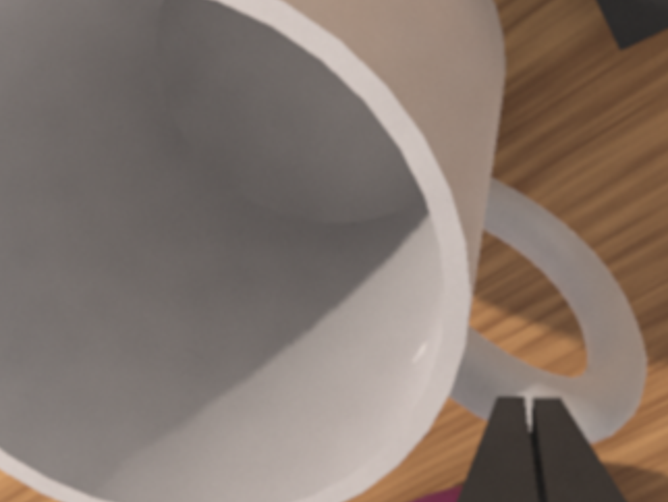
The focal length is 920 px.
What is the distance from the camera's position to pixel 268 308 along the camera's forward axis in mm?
182

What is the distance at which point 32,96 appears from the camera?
0.156 m

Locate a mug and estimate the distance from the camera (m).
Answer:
(208, 210), 0.205 m

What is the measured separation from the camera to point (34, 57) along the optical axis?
150 millimetres

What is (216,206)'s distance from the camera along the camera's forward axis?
0.682 ft

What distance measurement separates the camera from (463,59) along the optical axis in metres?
0.137

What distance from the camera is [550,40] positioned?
189mm
